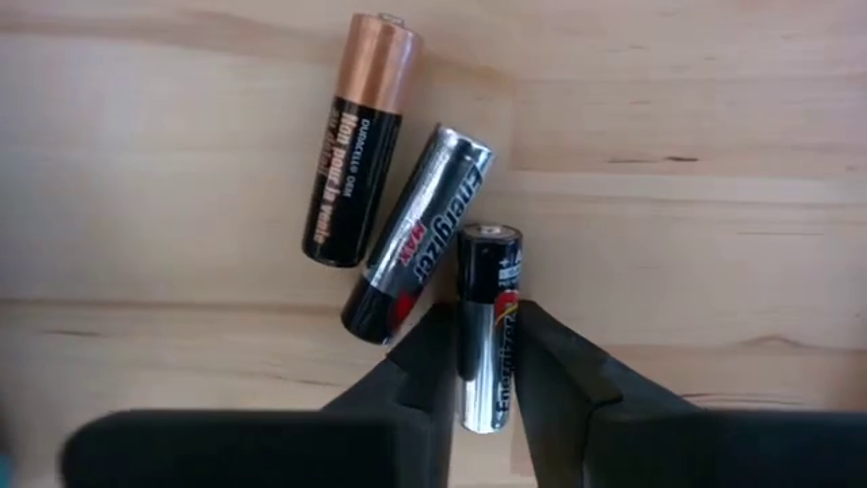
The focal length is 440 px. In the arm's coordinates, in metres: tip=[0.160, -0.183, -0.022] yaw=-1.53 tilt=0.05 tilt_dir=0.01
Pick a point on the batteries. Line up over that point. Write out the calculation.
Batteries: pixel (482, 319)
Spot straight below the gripper: (480, 323)
Gap right in the image ≈ -0.002 m
Gap up in the image ≈ 0.013 m
Image right, in the arm's axes = (cos(yaw), sin(yaw)) = (cos(-1.53), sin(-1.53)) = (0.041, -0.999)
Image up, in the arm's axes = (-sin(yaw), cos(yaw)) = (0.999, 0.041)
Move = gap right × image right + gap up × image up = -0.002 × (0.041, -0.999) + 0.013 × (0.999, 0.041) = (0.013, 0.003) m
New position = tip + move = (0.160, -0.183) + (0.013, 0.003) = (0.173, -0.180) m
Length of the move = √(0.013² + 0.003²) = 0.013 m
Lined up already (within 0.02 m)? 0.013 < 0.02, so yes
